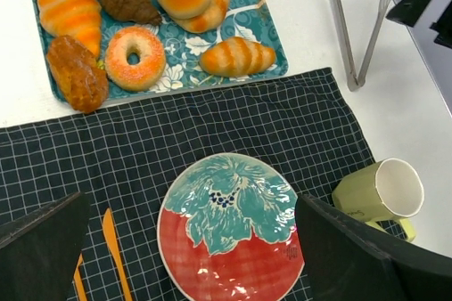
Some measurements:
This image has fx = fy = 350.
| claw tip to the bread at x=82, y=83 distance (centimeters) | 34.6 |
| forward gripper travel left to the seeded donut at x=134, y=39 (centimeters) | 36.1 |
| sideways move to the plate at x=231, y=252 (centimeters; positive means right) | 4.0 |
| the plate at x=231, y=252 depth value (centimeters) | 47.5 |
| left or right from the fingertips to the seeded donut at x=134, y=39 | left |
